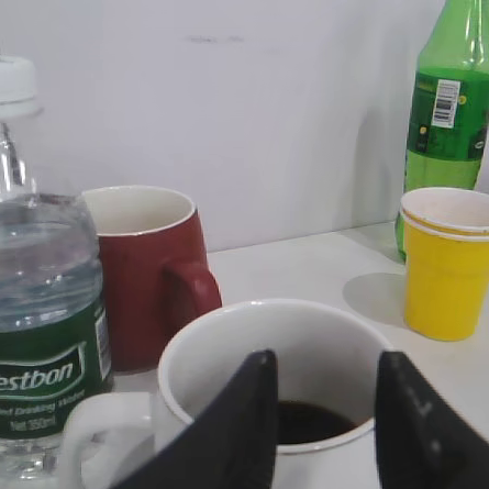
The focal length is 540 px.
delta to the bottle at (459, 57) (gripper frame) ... 10 centimetres to the right / 6 centimetres up / 30 centimetres forward.
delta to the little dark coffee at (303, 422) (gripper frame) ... 1 centimetre to the left / 8 centimetres down / 8 centimetres forward.
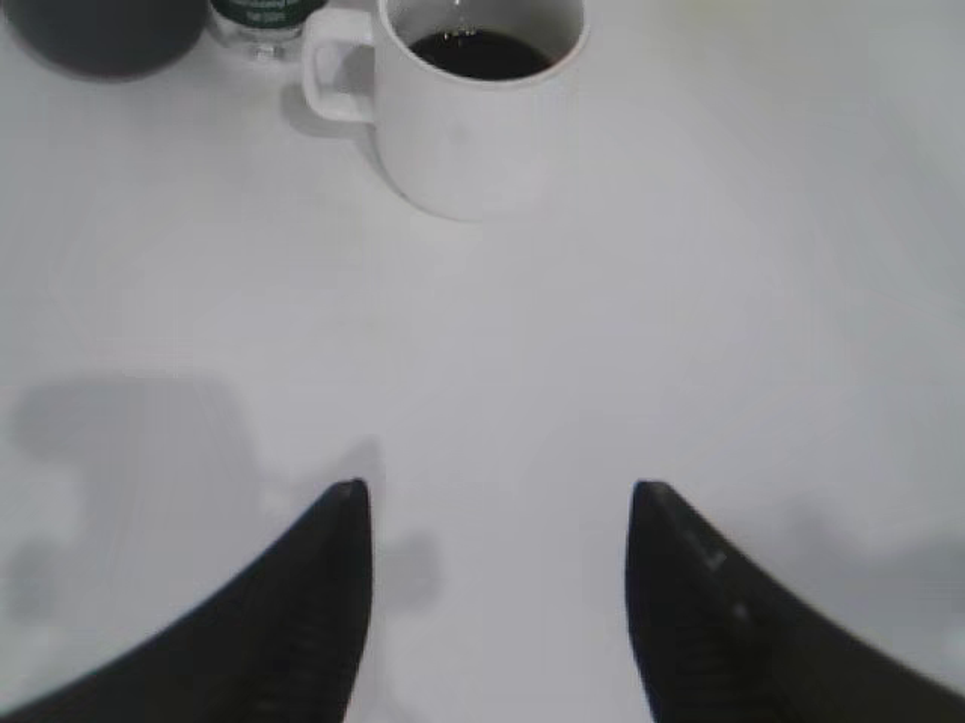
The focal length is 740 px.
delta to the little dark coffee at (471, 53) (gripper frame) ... 1 centimetre to the left / 7 centimetres up / 26 centimetres forward.
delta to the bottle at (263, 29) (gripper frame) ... 11 centimetres to the left / 8 centimetres up / 28 centimetres forward.
